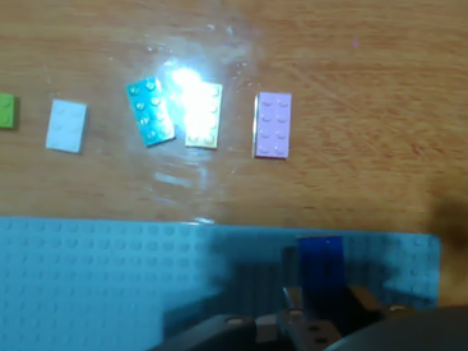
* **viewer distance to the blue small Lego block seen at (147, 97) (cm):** 28.4
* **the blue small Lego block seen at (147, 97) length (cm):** 3.1
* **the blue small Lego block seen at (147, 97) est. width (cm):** 1.6
